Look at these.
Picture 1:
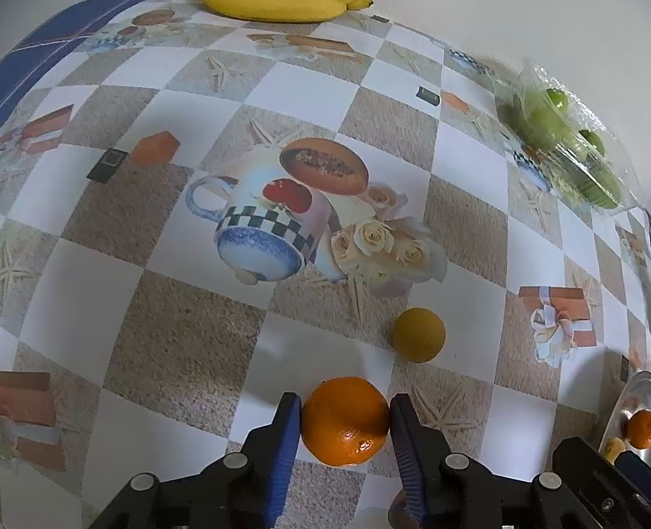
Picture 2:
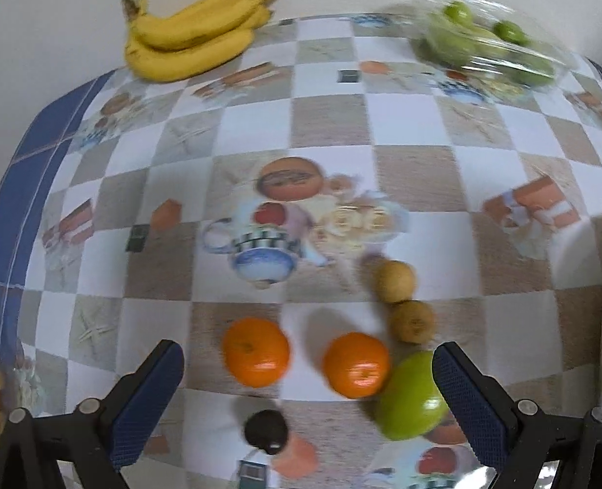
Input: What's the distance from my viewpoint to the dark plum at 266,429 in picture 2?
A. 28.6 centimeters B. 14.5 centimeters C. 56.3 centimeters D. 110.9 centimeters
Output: B
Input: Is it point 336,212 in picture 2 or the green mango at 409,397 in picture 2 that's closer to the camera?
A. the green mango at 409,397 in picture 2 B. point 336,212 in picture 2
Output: A
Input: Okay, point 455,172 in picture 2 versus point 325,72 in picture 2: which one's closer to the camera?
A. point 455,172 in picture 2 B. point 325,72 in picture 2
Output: A
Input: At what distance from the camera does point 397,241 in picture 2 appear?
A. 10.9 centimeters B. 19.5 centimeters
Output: B
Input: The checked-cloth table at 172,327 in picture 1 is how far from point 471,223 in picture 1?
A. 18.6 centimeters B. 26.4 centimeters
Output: A
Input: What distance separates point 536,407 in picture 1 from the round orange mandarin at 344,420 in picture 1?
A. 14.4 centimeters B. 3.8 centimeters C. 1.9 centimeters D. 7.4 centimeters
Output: A
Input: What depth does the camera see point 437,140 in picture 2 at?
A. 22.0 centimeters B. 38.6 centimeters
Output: A
